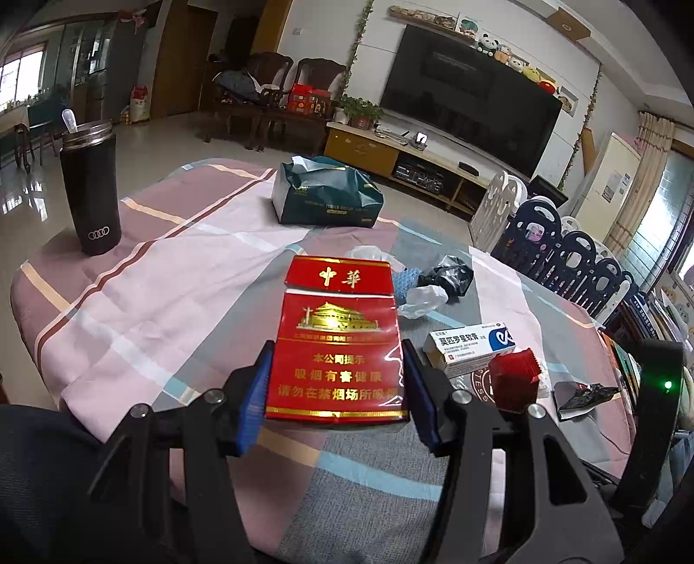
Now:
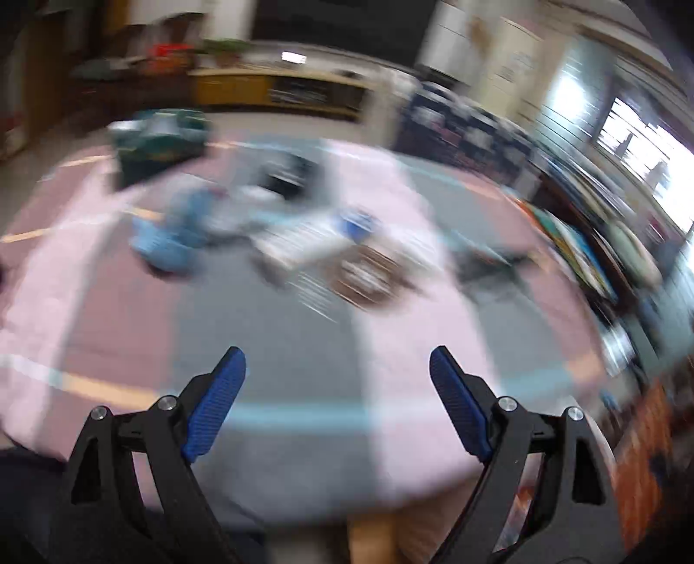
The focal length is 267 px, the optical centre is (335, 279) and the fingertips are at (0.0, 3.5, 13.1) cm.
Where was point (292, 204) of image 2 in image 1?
[447, 304]
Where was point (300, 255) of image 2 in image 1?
[458, 354]
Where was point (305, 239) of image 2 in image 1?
[462, 341]
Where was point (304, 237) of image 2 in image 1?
[462, 340]
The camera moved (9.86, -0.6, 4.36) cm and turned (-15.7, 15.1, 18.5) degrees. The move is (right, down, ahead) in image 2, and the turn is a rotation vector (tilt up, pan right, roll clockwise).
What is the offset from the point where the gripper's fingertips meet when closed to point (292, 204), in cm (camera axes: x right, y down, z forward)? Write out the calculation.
In image 1: (447, 304)
Lens distortion: too large to triangulate
Depth by eye ≈ 31.0 cm
Right of the camera ≈ -5.2 cm
Down from the camera ≈ -8.9 cm
Offset = (right, down, depth) − fingertips = (-5.2, -8.9, 31.0) − (0.0, 3.5, 13.1) = (-5.2, -12.4, 17.9) cm
Would the fingertips close on that exact spot? no
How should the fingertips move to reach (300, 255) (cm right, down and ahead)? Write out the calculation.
In image 1: (458, 354)
Lens distortion: too large to triangulate
Depth by eye ≈ 23.1 cm
Right of the camera = (x − centre x) × depth ÷ focal length = (300 − 335) × 23.1 ÷ 267 = -3.0 cm
Down from the camera = (y − centre y) × depth ÷ focal length = (255 − 279) × 23.1 ÷ 267 = -2.1 cm
Offset = (right, down, depth) − fingertips = (-3.0, -2.1, 23.1) − (0.0, 3.5, 13.1) = (-3.0, -5.6, 10.0) cm
Would the fingertips close on that exact spot? no
